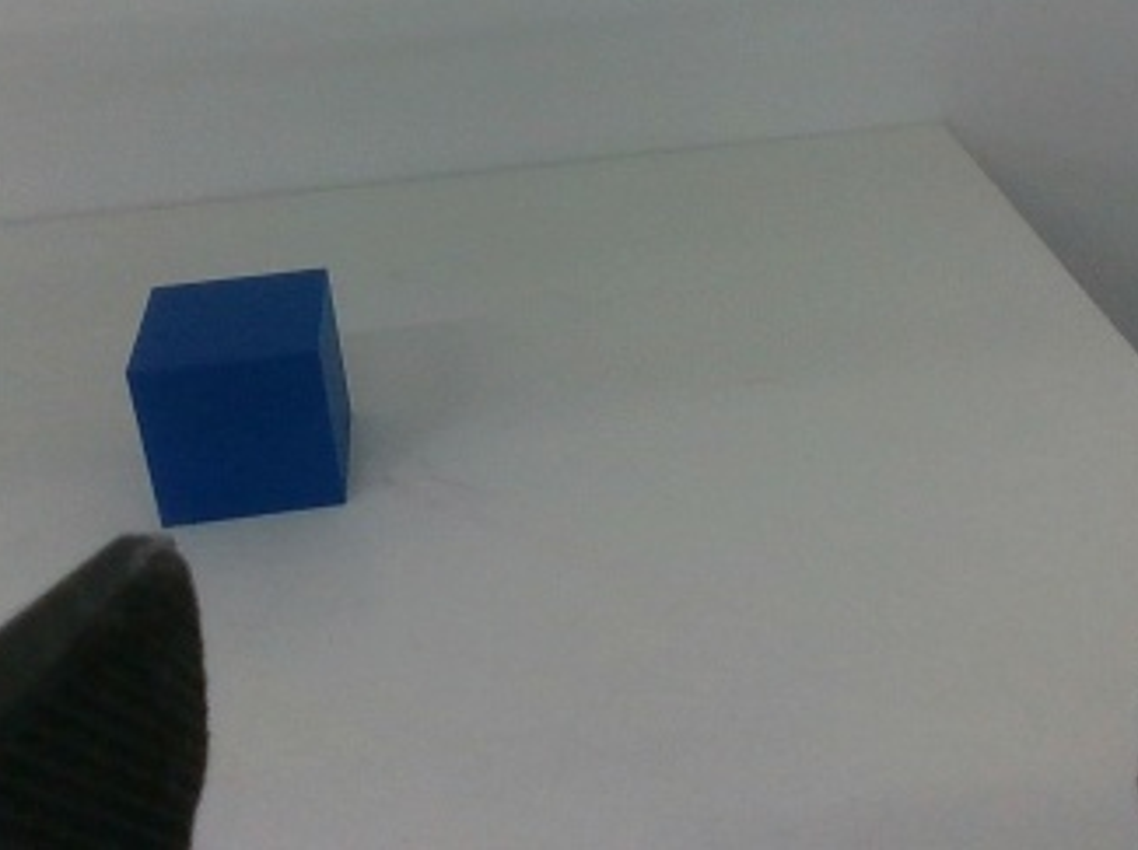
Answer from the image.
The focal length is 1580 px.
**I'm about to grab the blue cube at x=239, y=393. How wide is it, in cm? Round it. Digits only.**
6

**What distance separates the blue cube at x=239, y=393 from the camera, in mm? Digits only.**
433

